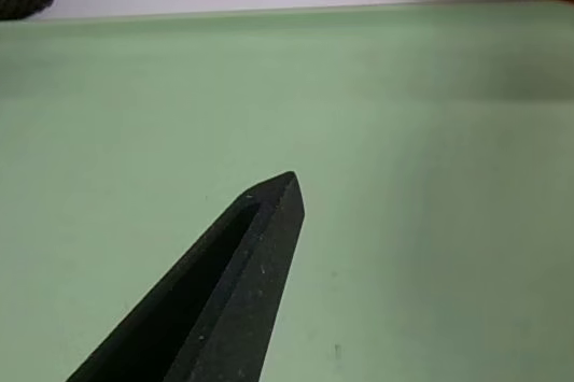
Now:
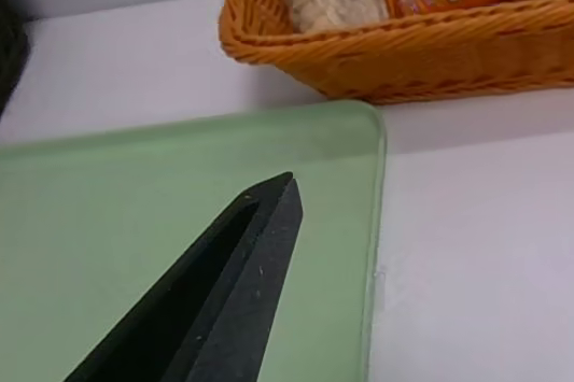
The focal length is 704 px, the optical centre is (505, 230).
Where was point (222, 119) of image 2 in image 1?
[363, 11]
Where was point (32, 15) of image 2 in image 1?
out of view
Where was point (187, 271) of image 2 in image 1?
on the gripper
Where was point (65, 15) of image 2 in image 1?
out of view
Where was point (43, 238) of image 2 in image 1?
[138, 179]
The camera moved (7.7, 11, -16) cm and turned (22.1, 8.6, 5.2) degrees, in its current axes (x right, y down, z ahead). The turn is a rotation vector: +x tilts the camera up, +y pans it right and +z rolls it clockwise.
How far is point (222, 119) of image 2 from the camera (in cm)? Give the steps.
Same point in image 1: (363, 11)
Lens distortion: small
With the camera's turn undone = (363, 11) rotated by (-22.1, -8.6, -5.2) degrees = (248, 305)
Disparity in y = 305 - 119 = 186 px
Pixels from centre = 305 - 230 = 75 px
Depth = (focal length × move down - pixels from centre × move ahead) / disparity = (704 × 11 - 75 × (-16)) / 186 = (7744 - (-1200)) / 186 = 8944 / 186 = 48.1 cm
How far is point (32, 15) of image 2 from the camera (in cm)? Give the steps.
Same point in image 1: out of view, so can't triangulate
Depth ≈ 60.2 cm
